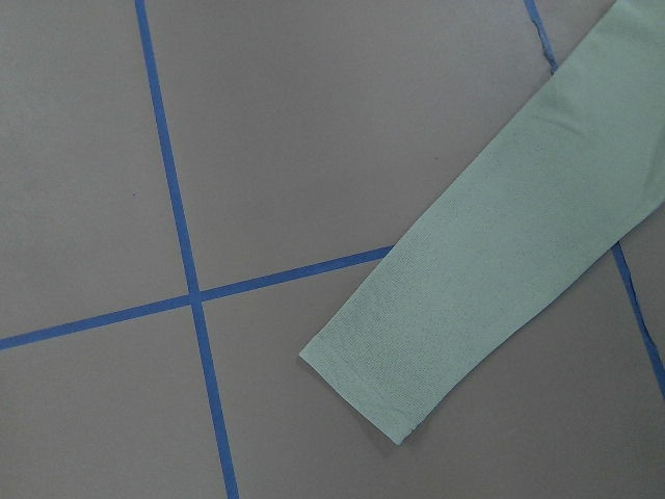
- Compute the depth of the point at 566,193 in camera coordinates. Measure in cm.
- Approximately 47 centimeters.
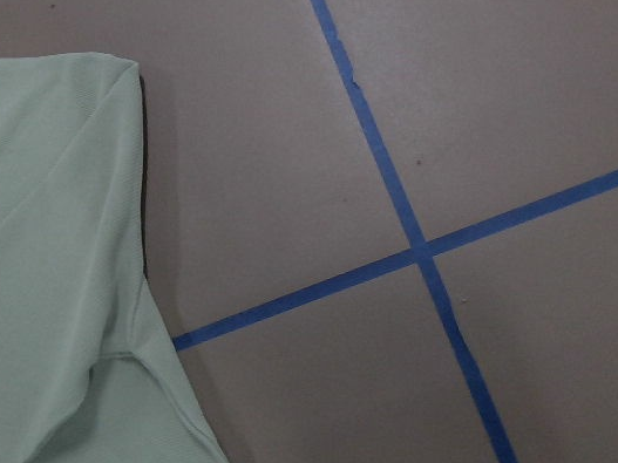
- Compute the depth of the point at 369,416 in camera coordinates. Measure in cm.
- Approximately 33 centimeters.
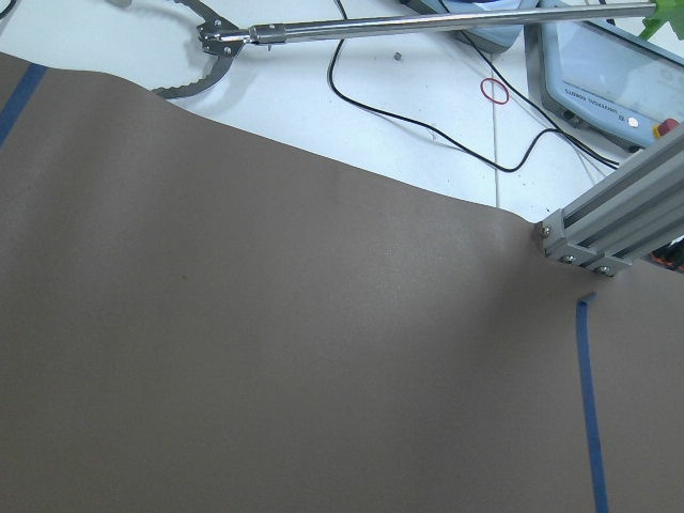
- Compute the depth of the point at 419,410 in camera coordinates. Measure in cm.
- Approximately 29 centimeters.
